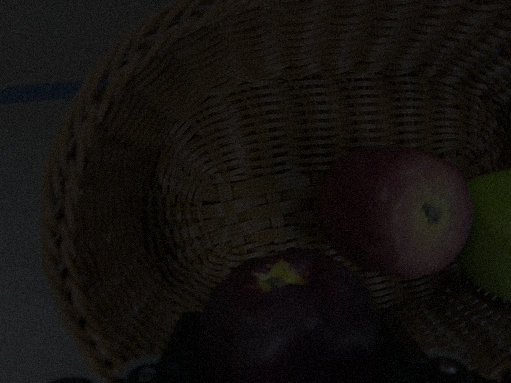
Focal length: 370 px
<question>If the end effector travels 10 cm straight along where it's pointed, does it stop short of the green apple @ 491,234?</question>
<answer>no</answer>
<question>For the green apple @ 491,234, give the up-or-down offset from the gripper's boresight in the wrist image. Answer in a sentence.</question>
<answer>To line the gripper up with the green apple @ 491,234 in its own frame, it must move 2.6 cm up.</answer>
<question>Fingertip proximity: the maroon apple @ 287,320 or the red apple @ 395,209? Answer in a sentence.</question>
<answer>Between the red apple @ 395,209 and the maroon apple @ 287,320, the end-of-arm tool is nearest to the maroon apple.</answer>
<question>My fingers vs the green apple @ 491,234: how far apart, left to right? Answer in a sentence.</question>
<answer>The sideways correction needed to align the end effector with the green apple @ 491,234 is 12.3 cm to the right.</answer>
